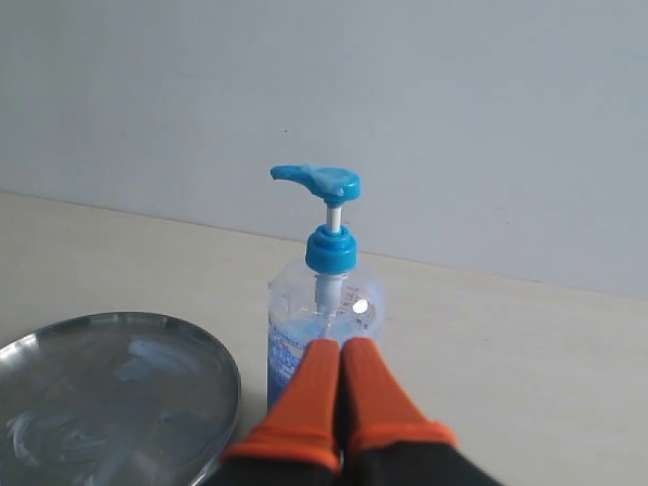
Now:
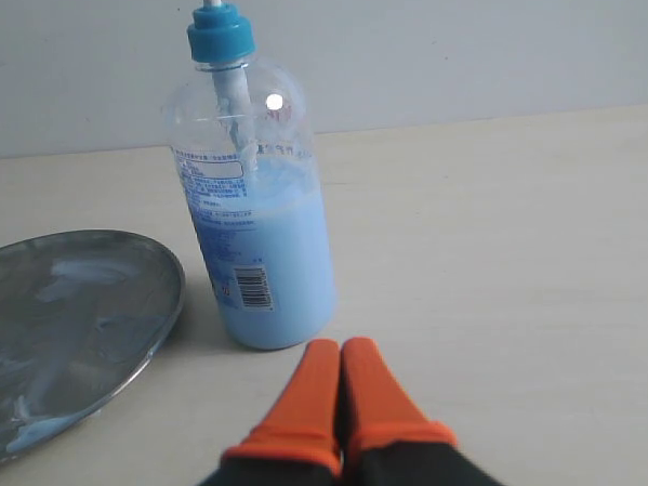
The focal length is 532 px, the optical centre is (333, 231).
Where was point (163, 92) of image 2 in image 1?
[252, 189]
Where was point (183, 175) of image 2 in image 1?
[273, 344]
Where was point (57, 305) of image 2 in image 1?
[130, 387]
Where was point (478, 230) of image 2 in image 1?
[504, 406]
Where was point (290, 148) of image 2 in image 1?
hidden
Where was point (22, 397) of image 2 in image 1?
[92, 477]
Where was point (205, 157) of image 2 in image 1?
[296, 343]
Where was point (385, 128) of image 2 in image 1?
[438, 263]
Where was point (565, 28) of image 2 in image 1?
[620, 224]
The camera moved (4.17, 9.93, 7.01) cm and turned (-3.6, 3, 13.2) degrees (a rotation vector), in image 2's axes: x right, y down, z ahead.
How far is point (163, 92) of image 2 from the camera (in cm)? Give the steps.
Match in image 1: (252, 189)
Lens distortion: small
Without the rotation = (252, 189) rotated by (3.6, -3, -13.2) degrees = (211, 178)
Parallax in y = 178 - 92 = 86 px
Pixels from centre = 178 - 231 = -53 px
Depth = (focal length · move down - pixels from centre · move ahead) / parallax = (532 · 9.93 - (-53) · 7.01) / 86 = (5282.76 - (-371.53)) / 86 = 5654.29 / 86 = 65.7 cm
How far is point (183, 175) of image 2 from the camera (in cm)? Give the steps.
Match in image 1: (273, 344)
Lens distortion: small
Without the rotation = (273, 344) rotated by (3.6, -3, -13.2) degrees = (269, 324)
Parallax in y = 324 - 175 = 149 px
Pixels from centre = 324 - 231 = 93 px
Depth = (focal length · move down - pixels from centre · move ahead) / parallax = (532 · 9.93 - 93 · 7.01) / 149 = (5282.76 - 651.93) / 149 = 4630.83 / 149 = 31.1 cm
